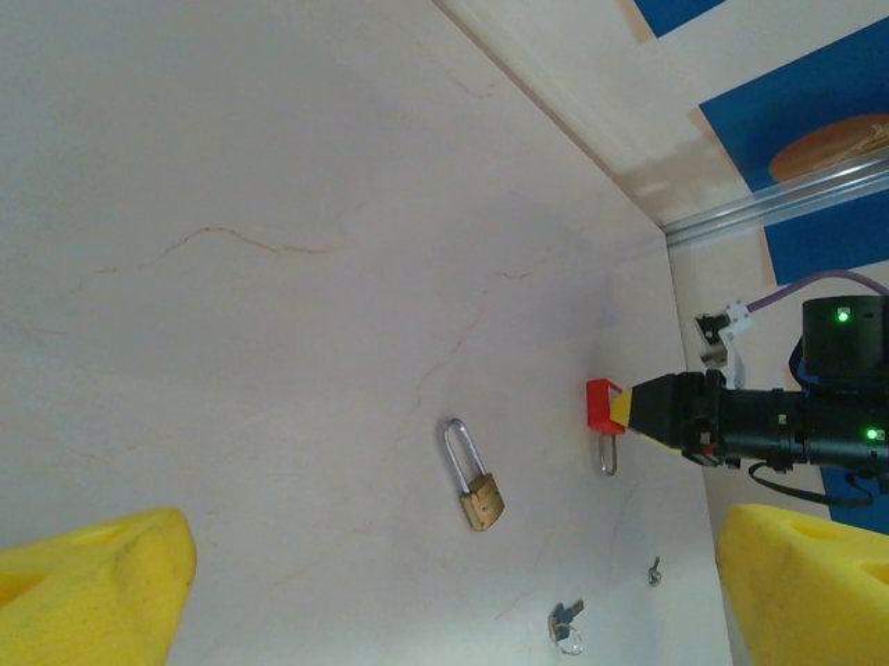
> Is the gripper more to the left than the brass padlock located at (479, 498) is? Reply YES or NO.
YES.
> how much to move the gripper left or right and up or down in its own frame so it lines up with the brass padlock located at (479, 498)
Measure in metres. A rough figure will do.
0.02 m to the right, 0.17 m down.
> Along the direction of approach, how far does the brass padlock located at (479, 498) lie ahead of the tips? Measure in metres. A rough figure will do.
~0.20 m.
